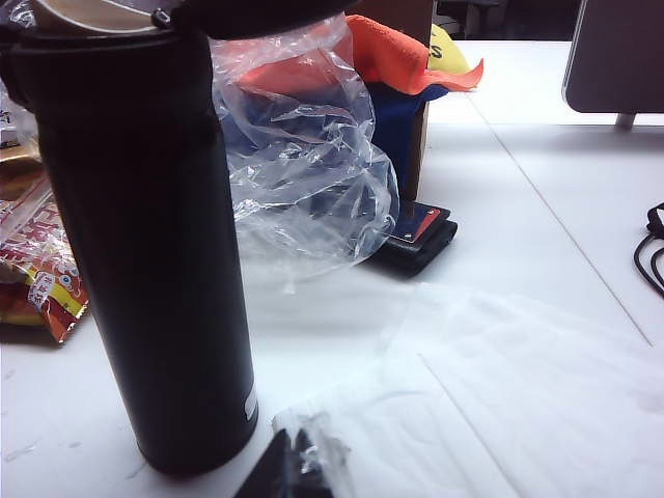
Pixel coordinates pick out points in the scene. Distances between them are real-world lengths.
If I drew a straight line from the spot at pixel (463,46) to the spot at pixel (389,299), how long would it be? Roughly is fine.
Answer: That's roughly 113 cm.
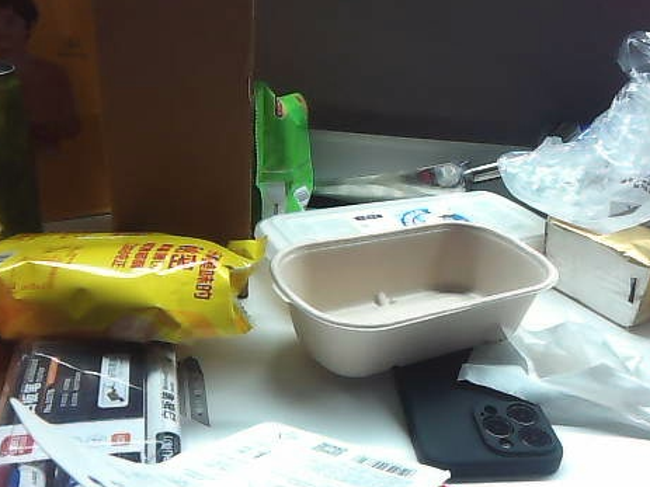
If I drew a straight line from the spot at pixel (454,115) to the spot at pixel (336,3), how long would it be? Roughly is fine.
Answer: That's roughly 17 cm.
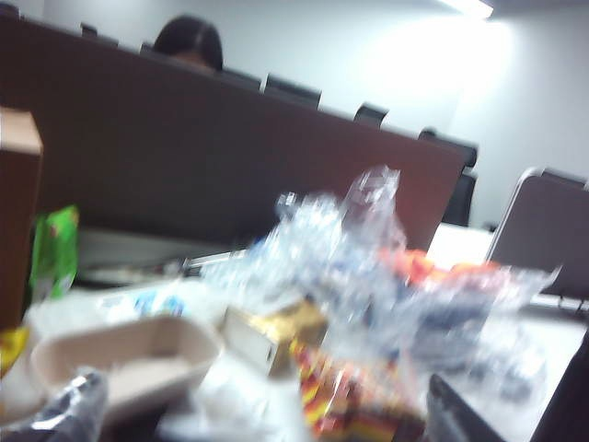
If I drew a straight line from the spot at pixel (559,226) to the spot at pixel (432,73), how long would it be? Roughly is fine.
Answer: That's roughly 318 cm.
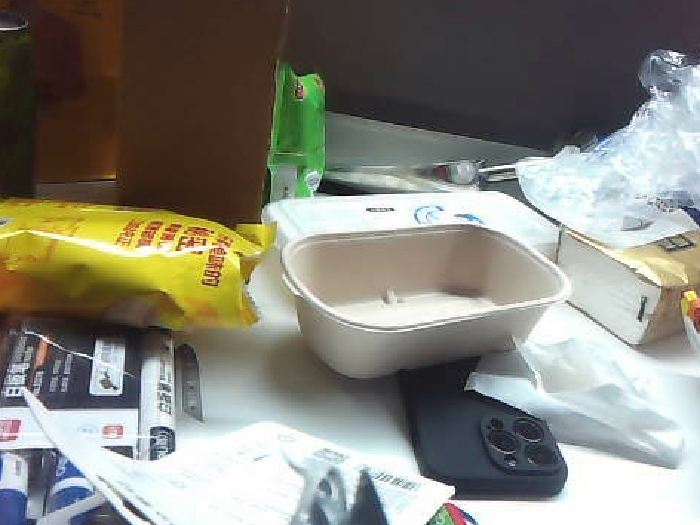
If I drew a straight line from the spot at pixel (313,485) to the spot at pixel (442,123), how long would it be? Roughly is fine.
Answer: That's roughly 52 cm.
